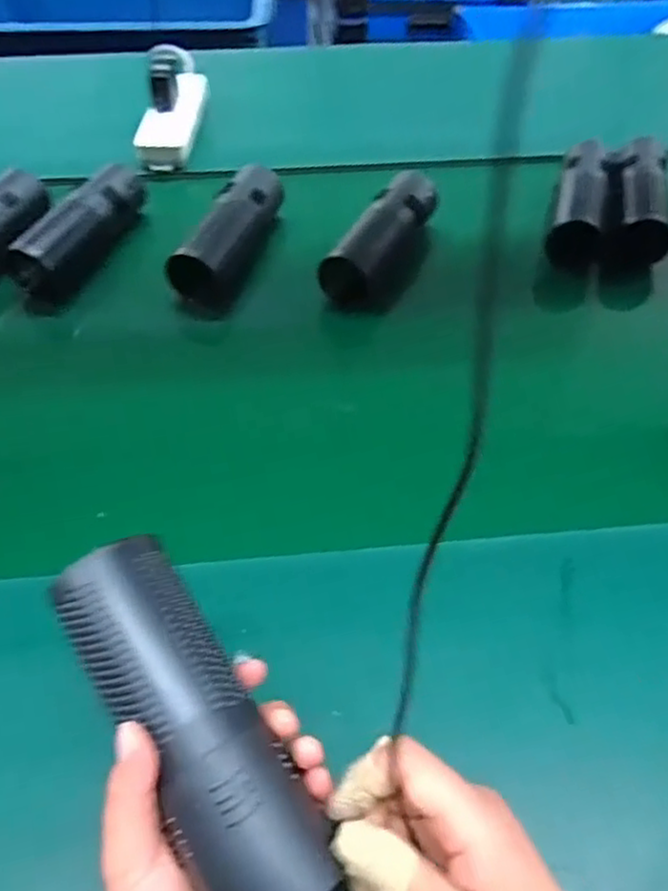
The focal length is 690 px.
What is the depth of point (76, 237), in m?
0.661
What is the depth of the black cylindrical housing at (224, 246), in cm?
68.5
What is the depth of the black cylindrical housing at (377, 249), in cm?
67.5
